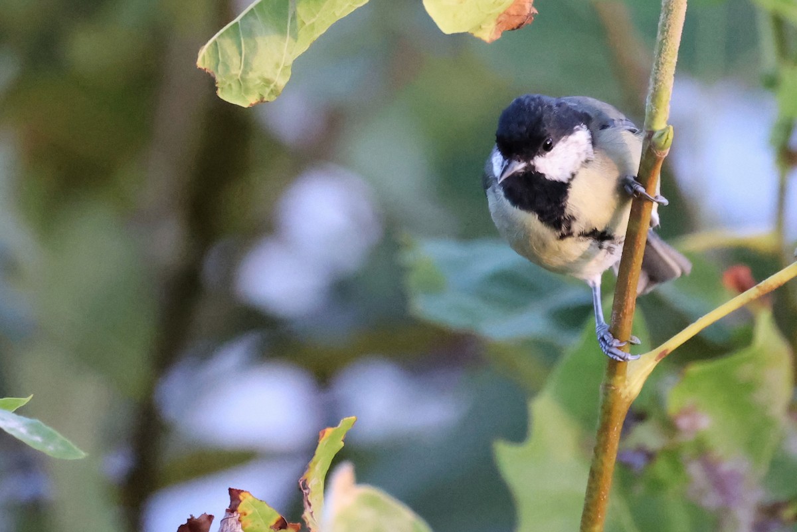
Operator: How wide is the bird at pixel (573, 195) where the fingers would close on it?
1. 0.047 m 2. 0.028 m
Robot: 1. 0.047 m
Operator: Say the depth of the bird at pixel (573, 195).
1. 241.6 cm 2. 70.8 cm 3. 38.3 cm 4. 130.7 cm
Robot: 3. 38.3 cm
